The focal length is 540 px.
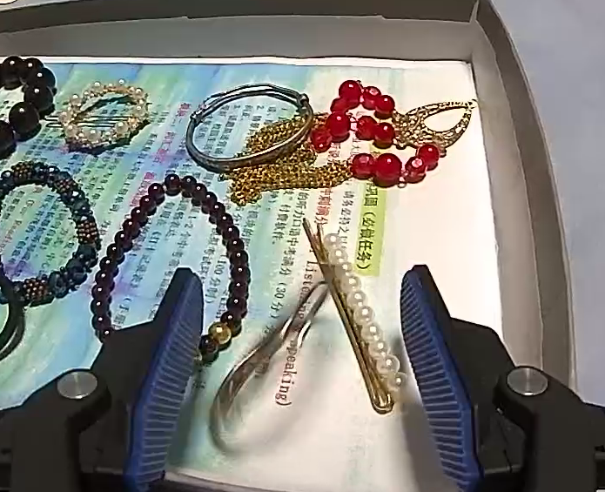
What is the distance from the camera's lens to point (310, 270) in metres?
0.161

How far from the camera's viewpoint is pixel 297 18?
0.714 feet

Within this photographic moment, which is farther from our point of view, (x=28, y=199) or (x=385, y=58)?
(x=385, y=58)

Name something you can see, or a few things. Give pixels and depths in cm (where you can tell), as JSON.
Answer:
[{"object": "shallow grey tray", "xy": [522, 139], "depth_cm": 14.9}, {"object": "silver bangle", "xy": [252, 366]}, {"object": "pearl hair pin", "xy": [361, 313], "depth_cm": 14.9}]

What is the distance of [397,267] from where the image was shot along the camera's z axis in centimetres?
15.7

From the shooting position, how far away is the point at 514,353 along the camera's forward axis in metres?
0.130

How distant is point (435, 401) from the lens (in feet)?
0.313

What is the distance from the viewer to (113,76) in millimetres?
235

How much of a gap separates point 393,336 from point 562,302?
4.9cm

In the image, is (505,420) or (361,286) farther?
(361,286)

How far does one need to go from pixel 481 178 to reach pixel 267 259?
7.7 cm

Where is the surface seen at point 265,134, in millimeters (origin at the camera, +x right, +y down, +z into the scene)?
(-14, -42, 200)

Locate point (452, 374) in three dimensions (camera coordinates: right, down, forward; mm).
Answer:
(26, 23, 89)

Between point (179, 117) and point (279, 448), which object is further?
point (179, 117)

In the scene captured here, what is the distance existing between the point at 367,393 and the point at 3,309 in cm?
11.8

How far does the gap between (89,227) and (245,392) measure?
0.085 metres

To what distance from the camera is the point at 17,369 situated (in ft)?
0.466

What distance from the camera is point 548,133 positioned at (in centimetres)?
18.9
